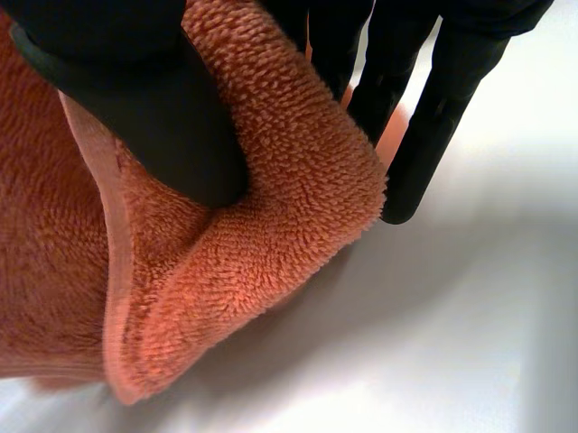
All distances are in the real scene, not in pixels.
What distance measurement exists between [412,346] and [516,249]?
6.0 cm

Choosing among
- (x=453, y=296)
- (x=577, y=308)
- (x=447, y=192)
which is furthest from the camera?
(x=447, y=192)

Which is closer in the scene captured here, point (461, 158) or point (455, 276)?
point (455, 276)

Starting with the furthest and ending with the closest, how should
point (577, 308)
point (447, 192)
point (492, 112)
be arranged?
point (492, 112) > point (447, 192) > point (577, 308)

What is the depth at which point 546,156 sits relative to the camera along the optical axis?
0.599 feet

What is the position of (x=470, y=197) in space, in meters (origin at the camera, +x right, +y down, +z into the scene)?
(0.097, -0.009, 0.187)

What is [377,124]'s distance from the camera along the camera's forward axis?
14.0 cm

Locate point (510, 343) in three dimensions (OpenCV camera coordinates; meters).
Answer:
(0.076, 0.044, 0.118)

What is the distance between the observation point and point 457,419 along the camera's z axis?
0.110m

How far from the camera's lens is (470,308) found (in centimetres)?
13.5

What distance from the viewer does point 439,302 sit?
0.469 feet

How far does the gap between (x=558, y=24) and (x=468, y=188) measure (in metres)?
0.272

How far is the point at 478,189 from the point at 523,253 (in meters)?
0.055

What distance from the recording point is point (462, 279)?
5.76 inches

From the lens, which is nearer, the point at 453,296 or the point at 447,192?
the point at 453,296

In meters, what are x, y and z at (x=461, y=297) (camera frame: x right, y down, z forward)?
(0.069, 0.033, 0.140)

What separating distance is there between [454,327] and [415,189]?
2.11 inches

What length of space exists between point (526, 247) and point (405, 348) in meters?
0.065

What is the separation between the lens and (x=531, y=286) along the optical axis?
0.129 metres

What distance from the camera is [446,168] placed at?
0.221m

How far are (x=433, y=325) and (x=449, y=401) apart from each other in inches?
1.15

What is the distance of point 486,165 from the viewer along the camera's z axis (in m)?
0.203
